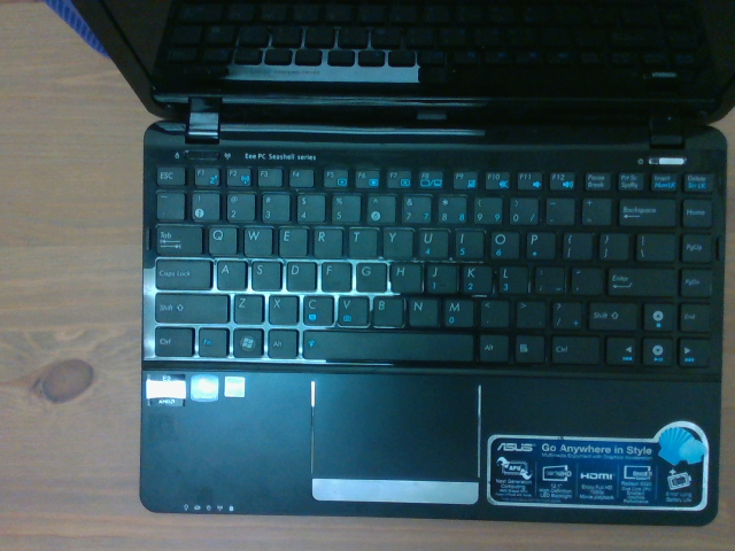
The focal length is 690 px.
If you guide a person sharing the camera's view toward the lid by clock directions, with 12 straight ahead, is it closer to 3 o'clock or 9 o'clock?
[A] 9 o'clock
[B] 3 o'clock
B
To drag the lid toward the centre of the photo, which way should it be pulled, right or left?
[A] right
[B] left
B
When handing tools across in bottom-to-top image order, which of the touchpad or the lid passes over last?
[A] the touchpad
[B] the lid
B
